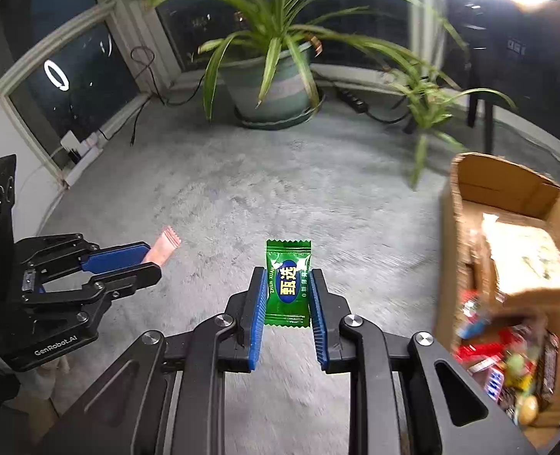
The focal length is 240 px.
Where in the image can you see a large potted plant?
(272, 83)

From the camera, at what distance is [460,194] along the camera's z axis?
7.78 inches

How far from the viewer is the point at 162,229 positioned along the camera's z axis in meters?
0.28

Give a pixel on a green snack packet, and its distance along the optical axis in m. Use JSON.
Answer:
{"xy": [288, 280], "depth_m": 0.124}

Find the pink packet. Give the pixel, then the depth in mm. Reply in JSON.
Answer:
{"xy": [166, 247], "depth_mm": 163}

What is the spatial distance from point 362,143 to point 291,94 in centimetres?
11.8

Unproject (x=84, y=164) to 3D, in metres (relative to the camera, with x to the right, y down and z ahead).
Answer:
(-0.497, -0.150, 0.436)

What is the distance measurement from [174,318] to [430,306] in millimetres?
239

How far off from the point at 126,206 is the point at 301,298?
33.1 cm

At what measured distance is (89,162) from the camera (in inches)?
17.47

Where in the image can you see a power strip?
(79, 145)

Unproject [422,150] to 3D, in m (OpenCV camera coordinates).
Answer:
(0.154, -0.081, 0.214)

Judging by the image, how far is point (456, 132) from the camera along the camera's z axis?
259 millimetres

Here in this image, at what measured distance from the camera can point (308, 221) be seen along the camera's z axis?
23.7 centimetres

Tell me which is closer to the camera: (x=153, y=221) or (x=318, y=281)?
(x=318, y=281)

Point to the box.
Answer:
(507, 187)

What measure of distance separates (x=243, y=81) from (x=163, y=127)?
0.26 meters

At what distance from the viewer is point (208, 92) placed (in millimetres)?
208

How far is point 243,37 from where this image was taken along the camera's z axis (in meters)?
0.23

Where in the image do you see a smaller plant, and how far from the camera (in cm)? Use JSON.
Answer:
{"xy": [422, 106], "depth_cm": 19.3}

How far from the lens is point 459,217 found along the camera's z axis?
13.6 centimetres

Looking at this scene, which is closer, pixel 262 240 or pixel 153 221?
pixel 262 240

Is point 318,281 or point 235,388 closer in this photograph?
point 318,281
